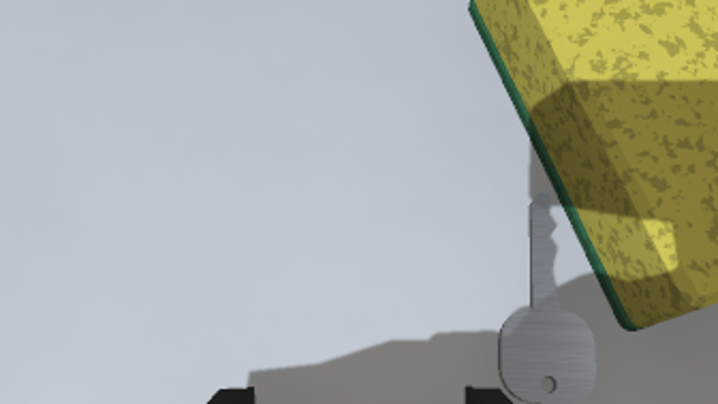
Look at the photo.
I'd like the distance from the camera to the spot at pixel 488,75. [centimeters] No need to be exact. 17
From the camera's point of view, is the sponge located at 701,86 more than 9 centimetres away? (yes/no) Yes.
The key located at 545,330 is how far from the camera? [centimeters] No need to be exact. 14
If I'm looking through this camera, how far away is the spot at pixel 366,18? [centimeters] No need to be exact. 18
does the camera sit more than 40 centimetres from the spot at pixel 402,249
(yes/no) No.
what depth is the spot at pixel 436,364 at
[centimeters] No need to be exact. 15
Estimate the true distance between the key located at 545,330 and the sponge located at 701,86. [centimeters] No need to be exact. 6
